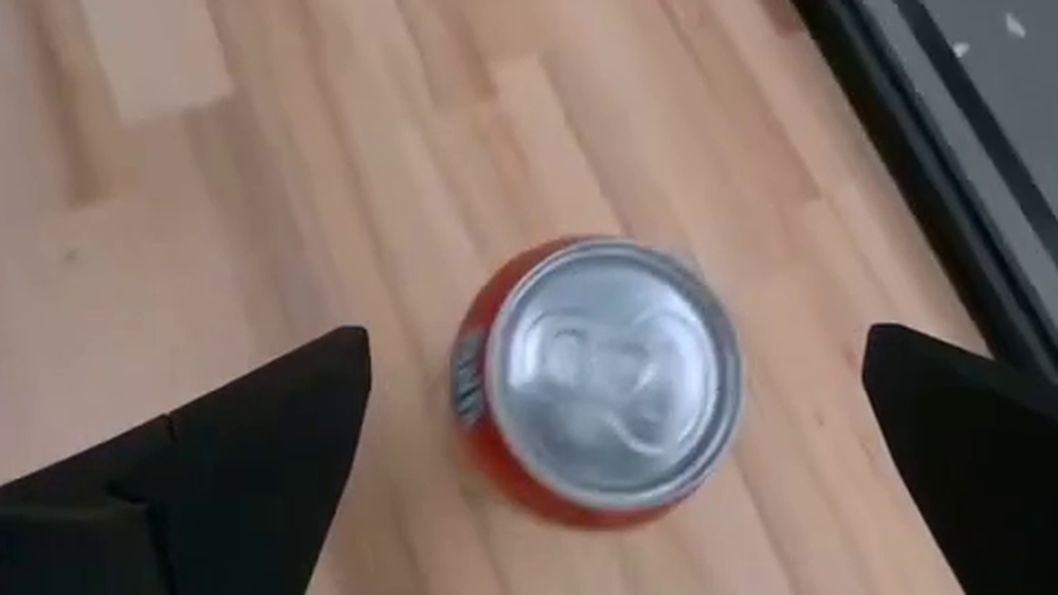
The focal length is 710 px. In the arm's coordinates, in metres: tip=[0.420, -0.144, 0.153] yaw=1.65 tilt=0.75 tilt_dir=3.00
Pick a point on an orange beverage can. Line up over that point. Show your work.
Orange beverage can: at (598, 380)
Where the gripper would land: (576, 384)
Error right in the picture ≈ 0.004 m
Error up in the picture ≈ 0.001 m
Picture right, in the arm's axes = (cos(yaw), sin(yaw)) = (cos(1.65), sin(1.65)) = (-0.079, 0.997)
Picture up, in the arm's axes = (-sin(yaw), cos(yaw)) = (-0.997, -0.079)
Move = error right * picture right + error up * picture up = 0.004 * (-0.079, 0.997) + 0.001 * (-0.997, -0.079) = (-0.001, 0.004) m
Goal = tip + move = (0.420, -0.144) + (-0.001, 0.004) = (0.419, -0.140) m
Length of the move = sqrt((-0.001)^2 + 0.004^2) = 0.004 m
Lined up before the move (within 0.02 m)? 0.004 < 0.02, so yes
